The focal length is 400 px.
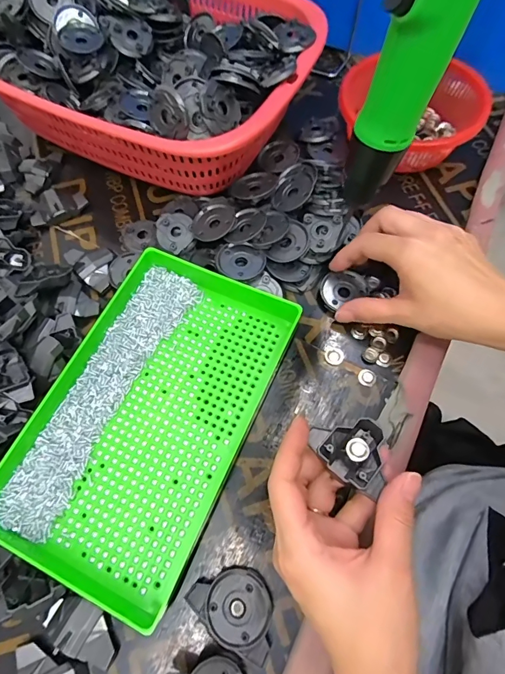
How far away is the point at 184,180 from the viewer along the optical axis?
0.39m

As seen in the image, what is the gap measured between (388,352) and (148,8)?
0.41m

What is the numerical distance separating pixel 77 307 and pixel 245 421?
18.4 centimetres

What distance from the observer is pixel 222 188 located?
40.2 cm

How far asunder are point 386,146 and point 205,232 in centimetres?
18.8

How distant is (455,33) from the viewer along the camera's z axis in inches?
7.29

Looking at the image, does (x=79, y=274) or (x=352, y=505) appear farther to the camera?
(x=79, y=274)

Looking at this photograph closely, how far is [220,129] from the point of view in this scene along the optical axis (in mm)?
330

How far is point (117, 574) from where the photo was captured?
0.900 ft

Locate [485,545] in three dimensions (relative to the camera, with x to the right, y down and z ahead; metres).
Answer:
(0.172, 0.155, 0.306)

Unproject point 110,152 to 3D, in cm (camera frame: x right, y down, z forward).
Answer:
(-13.8, -17.8, 38.6)

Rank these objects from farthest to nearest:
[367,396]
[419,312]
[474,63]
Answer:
[474,63] > [367,396] > [419,312]

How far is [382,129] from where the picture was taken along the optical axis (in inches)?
8.66

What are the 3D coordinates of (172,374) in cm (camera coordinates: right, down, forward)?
(-6.6, 3.1, 33.1)

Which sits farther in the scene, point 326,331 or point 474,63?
point 474,63

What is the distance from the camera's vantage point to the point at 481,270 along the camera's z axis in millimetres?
298

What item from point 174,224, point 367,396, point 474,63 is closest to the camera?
point 367,396

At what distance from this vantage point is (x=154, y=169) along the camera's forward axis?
38.5 cm

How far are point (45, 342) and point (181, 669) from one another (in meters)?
0.25

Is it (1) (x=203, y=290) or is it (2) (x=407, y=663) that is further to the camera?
(1) (x=203, y=290)

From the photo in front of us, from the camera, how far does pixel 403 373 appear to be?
0.34 meters

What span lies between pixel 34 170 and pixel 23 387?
0.25 metres

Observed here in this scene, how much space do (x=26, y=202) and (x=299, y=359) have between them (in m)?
0.33
